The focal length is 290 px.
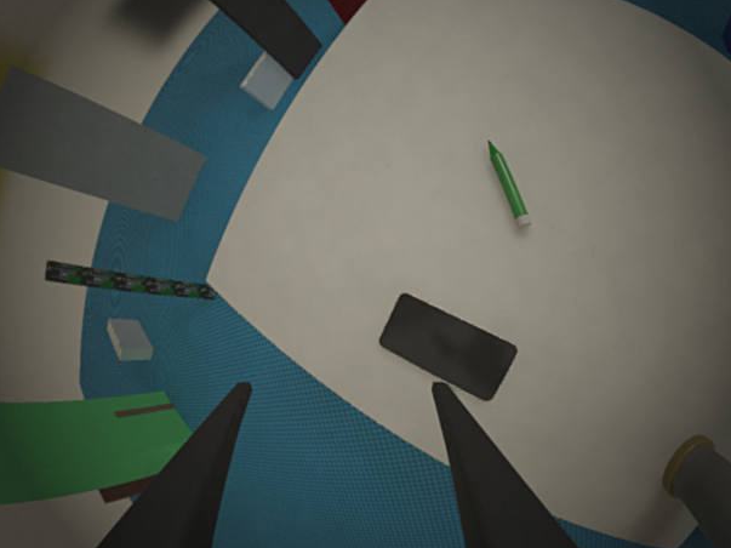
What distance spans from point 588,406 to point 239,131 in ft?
6.824

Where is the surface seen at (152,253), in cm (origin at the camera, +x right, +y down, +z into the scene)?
(-175.4, -15.5, 193.2)

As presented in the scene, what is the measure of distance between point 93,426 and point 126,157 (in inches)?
64.59

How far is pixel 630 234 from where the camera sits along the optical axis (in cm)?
23.6

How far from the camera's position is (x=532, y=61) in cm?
29.8

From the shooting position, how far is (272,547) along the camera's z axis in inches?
46.06

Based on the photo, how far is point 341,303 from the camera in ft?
1.229

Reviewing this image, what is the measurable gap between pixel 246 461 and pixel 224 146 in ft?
6.485

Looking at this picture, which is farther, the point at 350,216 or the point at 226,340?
the point at 226,340

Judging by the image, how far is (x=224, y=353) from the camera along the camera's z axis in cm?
142.3

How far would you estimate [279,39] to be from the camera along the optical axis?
1207 millimetres

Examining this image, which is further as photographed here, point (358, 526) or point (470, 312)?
point (358, 526)

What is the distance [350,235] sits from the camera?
381 millimetres

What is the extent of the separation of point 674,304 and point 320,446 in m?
1.310

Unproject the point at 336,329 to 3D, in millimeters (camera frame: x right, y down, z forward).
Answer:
(-38, 72, 373)

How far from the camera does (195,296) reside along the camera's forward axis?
53.92 inches

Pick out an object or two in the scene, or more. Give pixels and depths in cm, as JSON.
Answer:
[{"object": "phone", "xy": [447, 347], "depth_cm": 30.6}, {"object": "marker", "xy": [509, 188], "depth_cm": 28.9}]

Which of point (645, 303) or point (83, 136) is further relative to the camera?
point (83, 136)
